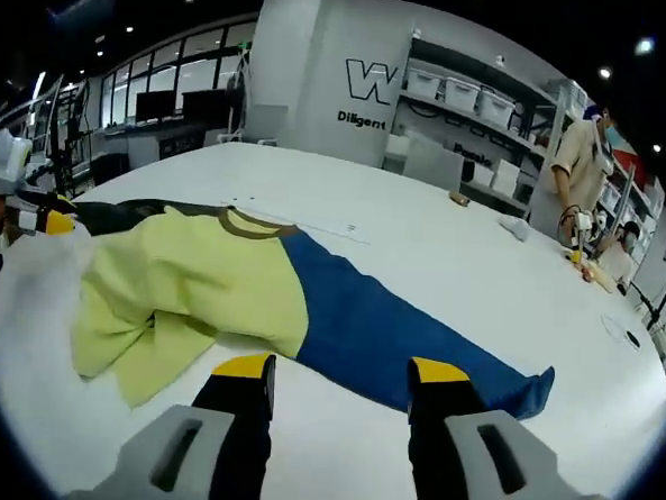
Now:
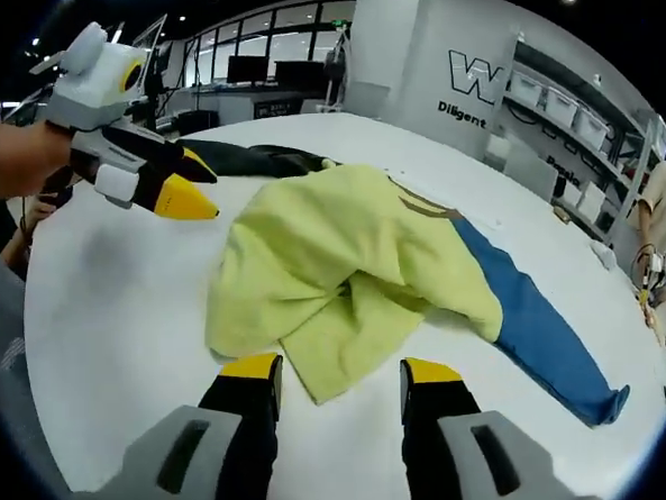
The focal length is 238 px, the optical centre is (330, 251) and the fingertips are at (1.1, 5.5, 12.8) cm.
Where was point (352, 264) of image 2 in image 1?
[140, 304]
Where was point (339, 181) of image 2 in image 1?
[135, 237]
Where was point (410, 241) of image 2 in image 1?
[191, 277]
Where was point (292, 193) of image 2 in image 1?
[107, 253]
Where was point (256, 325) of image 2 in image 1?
[95, 352]
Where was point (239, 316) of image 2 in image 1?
[85, 347]
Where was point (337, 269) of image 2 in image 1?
[135, 308]
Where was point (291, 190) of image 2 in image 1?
[107, 250]
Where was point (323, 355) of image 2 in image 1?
[135, 373]
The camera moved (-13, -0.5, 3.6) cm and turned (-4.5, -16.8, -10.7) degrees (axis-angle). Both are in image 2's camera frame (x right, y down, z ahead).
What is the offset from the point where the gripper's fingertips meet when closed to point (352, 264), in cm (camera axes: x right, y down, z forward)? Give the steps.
Match in image 1: (140, 304)
Lens distortion: too large to triangulate
Depth by eye ≈ 16.0 cm
Right of the camera = (x − centre x) × depth / focal length = (352 − 330) × 16.0 / 238 = 1.5 cm
Down from the camera = (y − centre y) × depth / focal length = (264 − 251) × 16.0 / 238 = 0.9 cm
Offset = (right, down, depth) − fingertips = (1.5, 0.9, 16.0) − (1.1, 5.5, 12.8) = (0.4, -4.6, 3.2) cm
Between the fingers? no
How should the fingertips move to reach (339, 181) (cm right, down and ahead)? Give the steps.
Match in image 1: (135, 237)
Lens distortion: too large to triangulate
Depth by eye ≈ 16.4 cm
Right of the camera ≈ 0.6 cm
Down from the camera ≈ -5.0 cm
Offset = (right, down, depth) − fingertips = (0.6, -5.0, 16.4) − (1.1, 5.5, 12.8) = (-0.5, -10.5, 3.6) cm
Between the fingers? no
